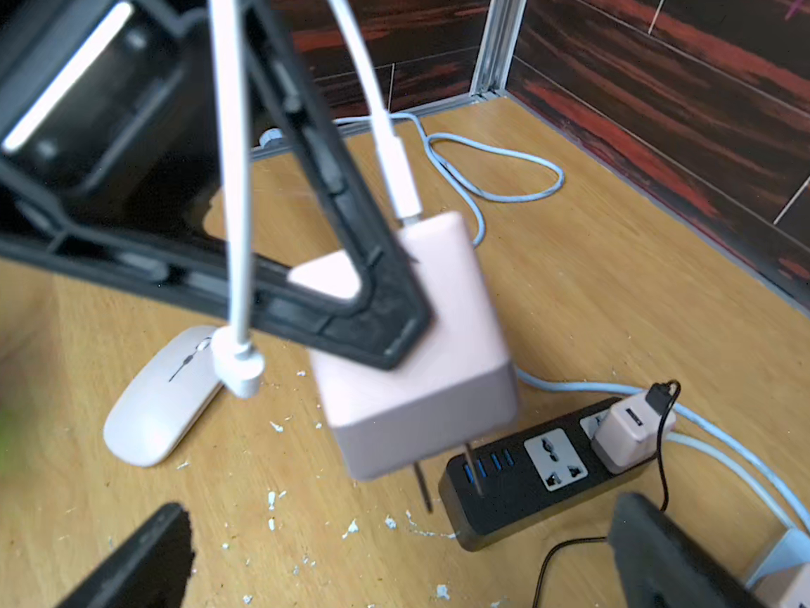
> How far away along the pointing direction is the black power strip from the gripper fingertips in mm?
167
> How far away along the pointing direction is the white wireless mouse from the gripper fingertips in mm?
195
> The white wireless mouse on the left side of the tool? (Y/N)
Y.
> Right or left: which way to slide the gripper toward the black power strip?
right
